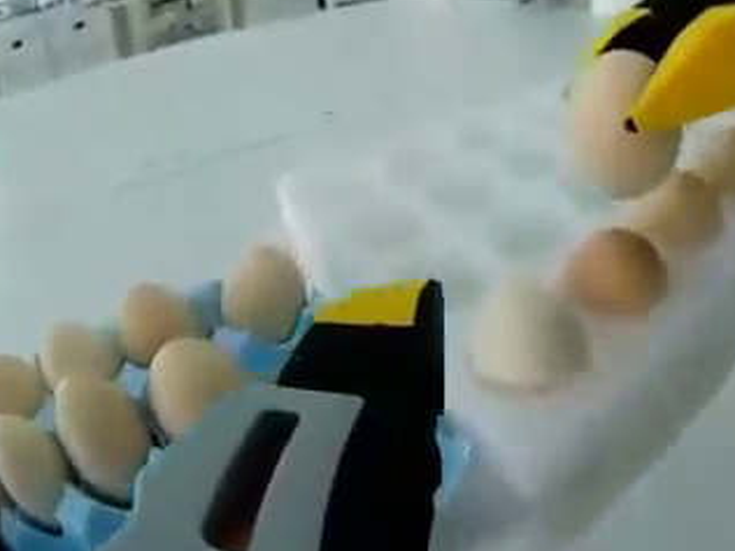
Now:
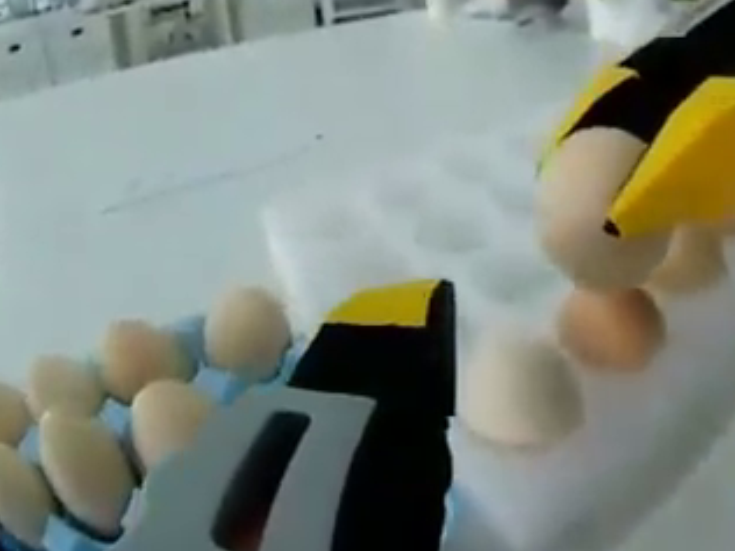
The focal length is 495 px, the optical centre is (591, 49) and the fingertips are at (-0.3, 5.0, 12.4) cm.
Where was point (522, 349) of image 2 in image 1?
[532, 299]
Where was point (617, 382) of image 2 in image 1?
[622, 327]
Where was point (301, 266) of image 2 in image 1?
[315, 231]
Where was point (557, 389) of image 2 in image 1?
[565, 335]
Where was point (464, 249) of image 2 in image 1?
[475, 209]
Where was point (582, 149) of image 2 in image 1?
[605, 69]
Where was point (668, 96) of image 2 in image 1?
[675, 24]
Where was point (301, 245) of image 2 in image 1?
[315, 212]
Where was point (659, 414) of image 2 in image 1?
[663, 359]
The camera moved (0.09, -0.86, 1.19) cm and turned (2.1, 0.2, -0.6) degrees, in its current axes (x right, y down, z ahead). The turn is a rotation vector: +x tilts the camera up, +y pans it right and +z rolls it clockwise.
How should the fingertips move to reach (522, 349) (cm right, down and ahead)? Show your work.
Same point in image 1: (532, 299)
Lens distortion: too large to triangulate
Depth by eye ~ 14.6 cm
Right of the camera ~ -2.4 cm
Down from the camera ~ 10.3 cm
Offset = (right, down, depth) - fingertips = (-2.4, 10.3, 14.6) - (-0.3, 5.0, 12.4) = (-2.1, 5.3, 2.2) cm
Between the fingers? no
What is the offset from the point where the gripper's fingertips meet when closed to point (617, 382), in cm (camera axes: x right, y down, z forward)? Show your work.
Same point in image 1: (622, 327)
Lens distortion: too large to triangulate
Depth by eye ~ 14.7 cm
Right of the camera ~ 0.9 cm
Down from the camera ~ 11.8 cm
Offset = (right, down, depth) - fingertips = (0.9, 11.8, 14.7) - (-0.3, 5.0, 12.4) = (1.2, 6.8, 2.3) cm
Between the fingers? no
